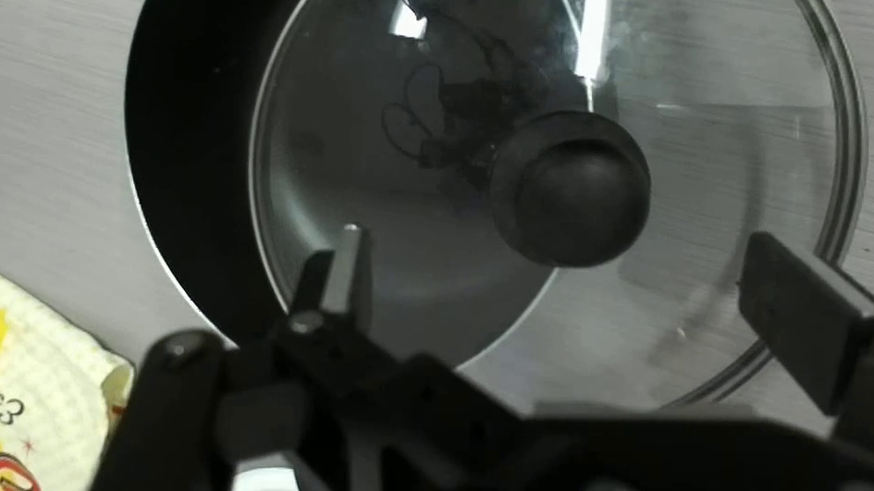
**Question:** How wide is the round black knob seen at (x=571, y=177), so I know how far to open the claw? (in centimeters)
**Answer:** 5.5

